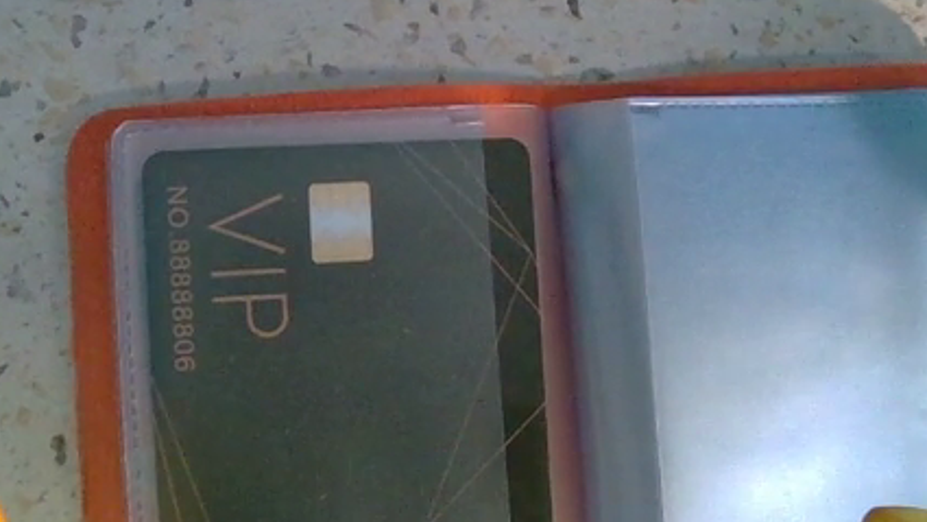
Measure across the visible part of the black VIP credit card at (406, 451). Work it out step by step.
True size ≈ 5.4 cm
Edges: (157, 464), (547, 445)
Apparent size = √((547 - 157)² + (464 - 445)²) = 390 px
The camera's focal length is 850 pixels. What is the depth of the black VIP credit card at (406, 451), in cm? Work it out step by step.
Depth = focal length × true size / apparent size = 850 × 5.4 / 390 = 11.8 cm
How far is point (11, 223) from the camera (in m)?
0.12
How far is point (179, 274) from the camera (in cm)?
11.6
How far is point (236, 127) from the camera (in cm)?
12.1
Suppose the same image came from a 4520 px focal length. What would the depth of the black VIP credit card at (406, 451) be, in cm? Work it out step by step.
Depth = focal length × true size / apparent size = 4520 × 5.4 / 390 = 62.6 cm
